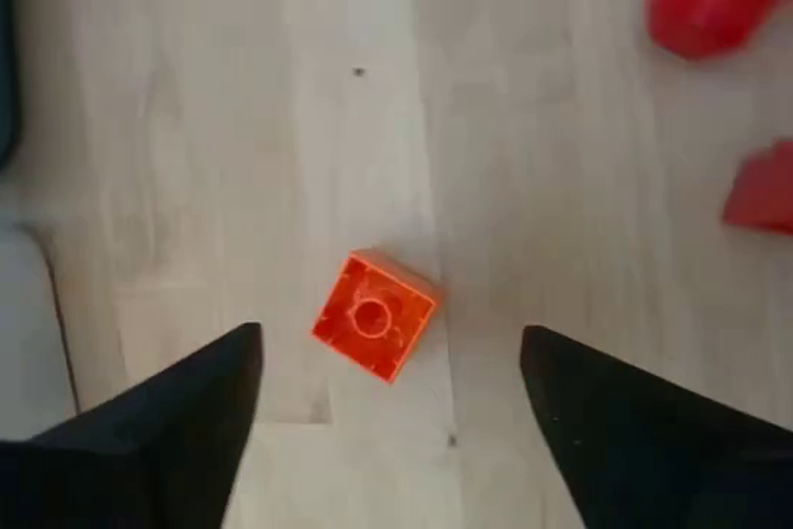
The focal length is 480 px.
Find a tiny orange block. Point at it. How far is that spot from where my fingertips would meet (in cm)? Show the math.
Where the fingertips would meet: at (396, 352), depth: about 11.0 cm
Tiny orange block: at (375, 315), depth: about 15.1 cm
Ahead = object depth - fingertip depth = 15.1 - 11.0 = 4.1 cm
Right of the fingertips: about -0.3 cm
Down from the fingertips: about -0.4 cm
Distance = sqrt(ahead^2 + right^2 + down^2) = sqrt(4.1^2 + (-0.3)^2 + (-0.4)^2) = 4.1 cm
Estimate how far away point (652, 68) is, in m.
0.14
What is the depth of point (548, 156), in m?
0.15
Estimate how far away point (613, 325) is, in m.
0.15
